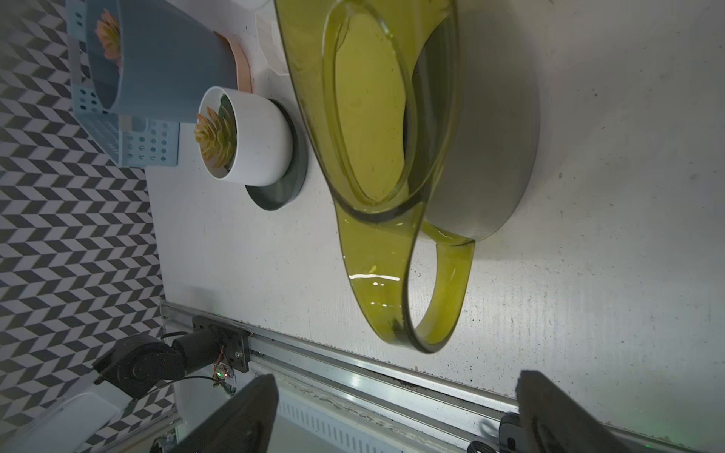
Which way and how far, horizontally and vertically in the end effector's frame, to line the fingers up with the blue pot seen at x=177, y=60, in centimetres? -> 22.0 centimetres left, then 12.4 centimetres up
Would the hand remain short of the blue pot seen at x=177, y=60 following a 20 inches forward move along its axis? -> no
